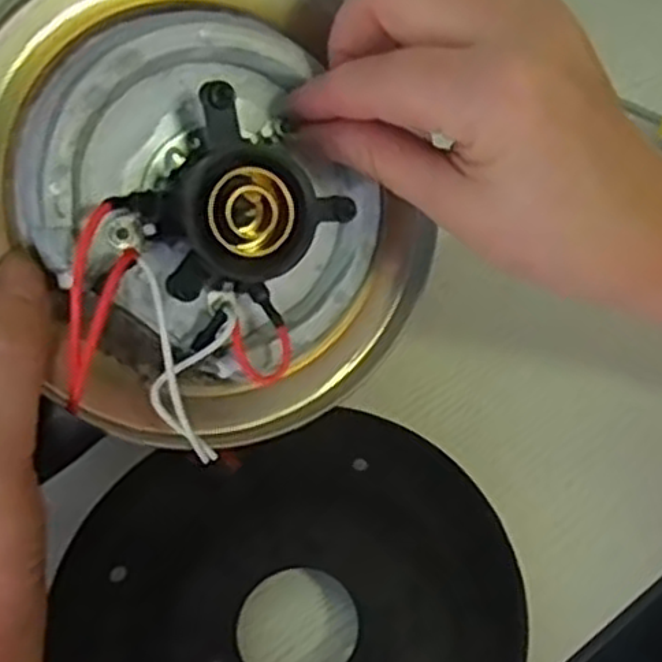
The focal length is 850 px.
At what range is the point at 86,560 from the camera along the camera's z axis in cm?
29.4

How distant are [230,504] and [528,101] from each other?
0.560 ft

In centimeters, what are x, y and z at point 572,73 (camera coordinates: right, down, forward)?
(6.4, -6.8, 21.8)

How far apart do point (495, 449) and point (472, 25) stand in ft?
0.544

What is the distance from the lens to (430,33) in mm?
229

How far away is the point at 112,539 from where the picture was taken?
0.298 meters

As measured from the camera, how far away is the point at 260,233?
0.250 m

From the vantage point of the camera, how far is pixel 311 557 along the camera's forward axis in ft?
0.971

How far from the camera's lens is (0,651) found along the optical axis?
23.9 cm

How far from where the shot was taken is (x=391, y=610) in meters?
0.288

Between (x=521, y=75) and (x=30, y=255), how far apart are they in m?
0.138

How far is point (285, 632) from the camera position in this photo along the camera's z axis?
29.4cm

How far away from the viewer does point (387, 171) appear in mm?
253

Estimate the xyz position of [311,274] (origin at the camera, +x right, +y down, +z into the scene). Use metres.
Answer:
(-0.005, -0.019, 0.287)

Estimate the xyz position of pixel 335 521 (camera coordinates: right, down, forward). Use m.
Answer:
(0.003, 0.067, 0.303)
